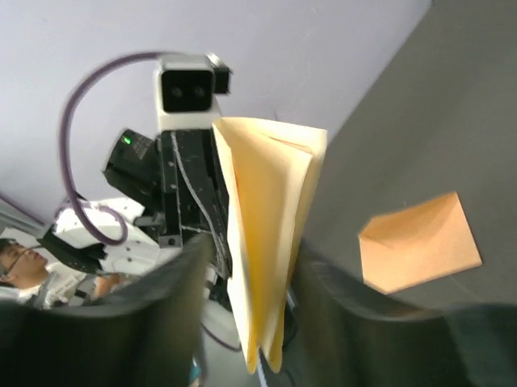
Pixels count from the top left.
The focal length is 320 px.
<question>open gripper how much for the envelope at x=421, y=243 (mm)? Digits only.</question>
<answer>99</answer>
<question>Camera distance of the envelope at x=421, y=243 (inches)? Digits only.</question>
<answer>17.1</answer>
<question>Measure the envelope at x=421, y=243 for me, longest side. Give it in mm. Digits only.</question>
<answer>160</answer>
